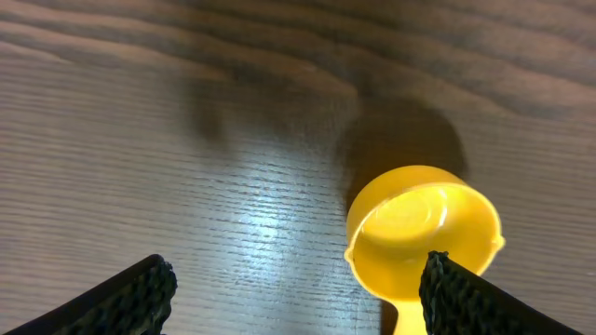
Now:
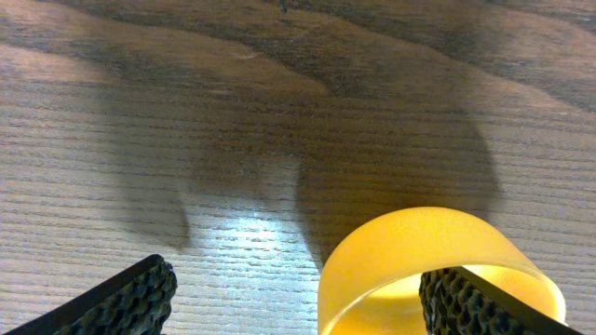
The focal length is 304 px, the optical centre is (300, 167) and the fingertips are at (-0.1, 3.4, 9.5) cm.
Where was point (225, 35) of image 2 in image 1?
[300, 56]
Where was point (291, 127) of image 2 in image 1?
[334, 116]
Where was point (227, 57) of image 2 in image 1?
[300, 69]
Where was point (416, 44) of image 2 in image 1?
[412, 68]
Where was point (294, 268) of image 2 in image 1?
[327, 216]
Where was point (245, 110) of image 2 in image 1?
[306, 103]
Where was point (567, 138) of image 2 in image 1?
[507, 131]
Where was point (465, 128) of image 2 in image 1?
[442, 122]
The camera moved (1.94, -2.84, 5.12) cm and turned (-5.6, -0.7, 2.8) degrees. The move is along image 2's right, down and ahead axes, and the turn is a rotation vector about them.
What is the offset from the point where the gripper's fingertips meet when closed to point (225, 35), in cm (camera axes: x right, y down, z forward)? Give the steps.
Match in image 1: (300, 56)
Lens distortion: small
Without the rotation = (300, 56) rotated by (5.6, 0.7, -2.8) degrees = (297, 21)
Parallax in x = 297 - 225 = 72 px
Pixels from centre = 297 - 300 = -3 px
Depth = (focal length * move right - pixels from centre * move ahead) / parallax = (304 * 1.94 - (-3) * 5.12) / 72 = (589.76 - (-15.36)) / 72 = 605.12 / 72 = 8.4 cm
Right of the camera = (x - centre x) * depth / focal length = (225 - 300) * 8.4 / 304 = -2.1 cm
Down from the camera = (y - centre y) * depth / focal length = (35 - 167) * 8.4 / 304 = -3.6 cm
Offset = (right, down, depth) - fingertips = (-2.1, -3.6, 8.4) - (-0.1, 3.4, 9.5) = (-2.0, -7.0, -1.1) cm
Would the fingertips close on that exact spot? no
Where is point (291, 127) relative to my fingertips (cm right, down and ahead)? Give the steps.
Match in image 1: (334, 116)
Lens distortion: small
Without the rotation = (334, 116) rotated by (5.6, 0.7, -2.8) degrees = (335, 83)
Parallax in x = 335 - 291 = 44 px
Pixels from centre = 335 - 300 = 35 px
Depth = (focal length * move right - pixels from centre * move ahead) / parallax = (304 * 1.94 - 35 * 5.12) / 44 = (589.76 - 179.2) / 44 = 410.56 / 44 = 9.3 cm
Right of the camera = (x - centre x) * depth / focal length = (291 - 300) * 9.3 / 304 = -0.3 cm
Down from the camera = (y - centre y) * depth / focal length = (127 - 167) * 9.3 / 304 = -1.2 cm
Offset = (right, down, depth) - fingertips = (-0.3, -1.2, 9.3) - (-0.1, 3.4, 9.5) = (-0.2, -4.6, -0.2) cm
Would the fingertips close on that exact spot? no
